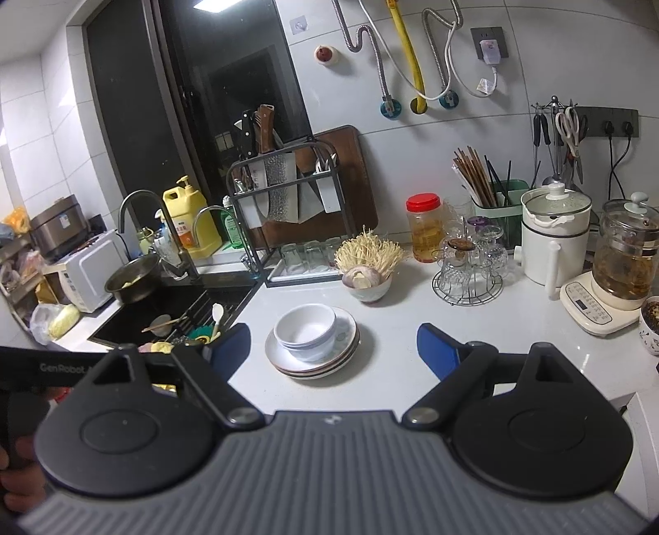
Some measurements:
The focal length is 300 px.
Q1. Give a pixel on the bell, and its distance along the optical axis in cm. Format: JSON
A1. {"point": null, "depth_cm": null}

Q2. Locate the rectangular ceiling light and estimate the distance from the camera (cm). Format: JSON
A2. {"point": [212, 5], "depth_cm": 76.0}

